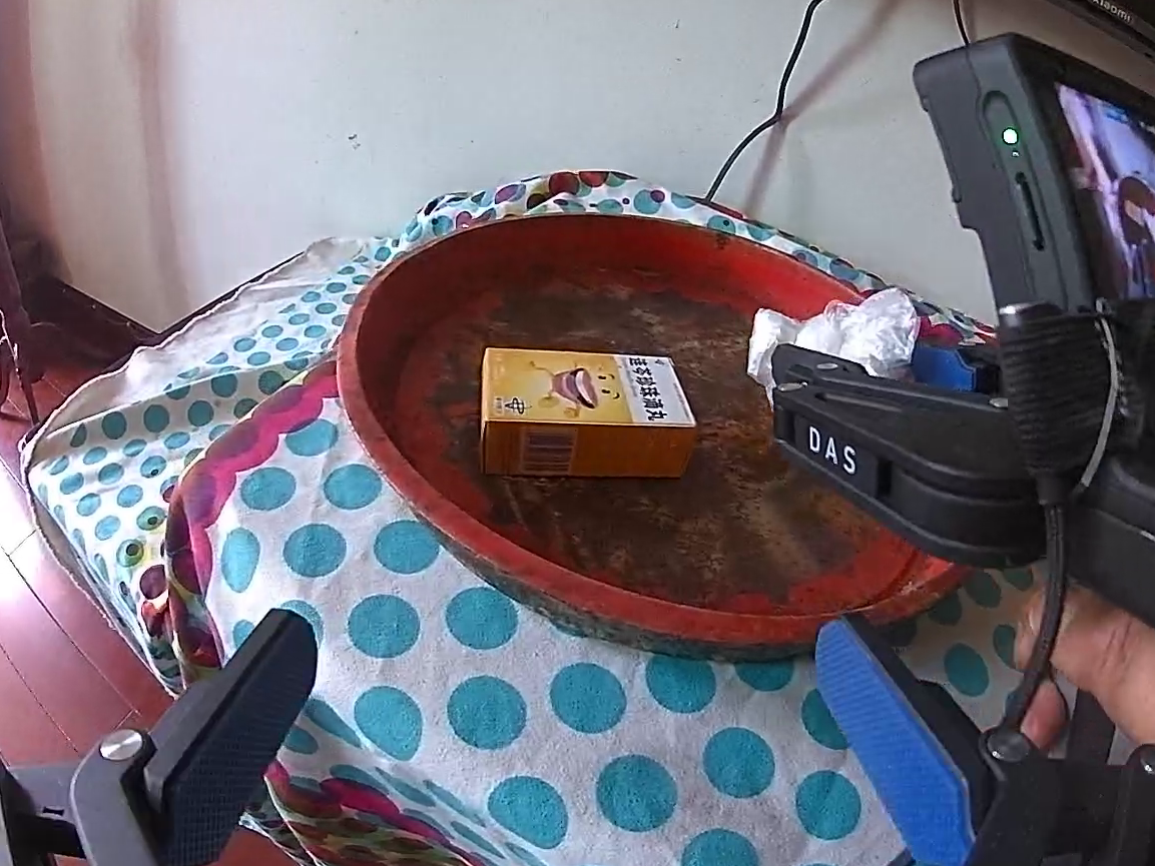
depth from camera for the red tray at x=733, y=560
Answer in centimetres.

Around 23.6cm.

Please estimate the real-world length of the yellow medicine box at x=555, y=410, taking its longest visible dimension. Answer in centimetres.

Best guess, 8.6cm.

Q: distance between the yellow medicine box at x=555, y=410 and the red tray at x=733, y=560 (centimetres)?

Just about 9.3cm.

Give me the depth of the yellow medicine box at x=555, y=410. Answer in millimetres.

The camera is 244mm from the yellow medicine box at x=555, y=410.

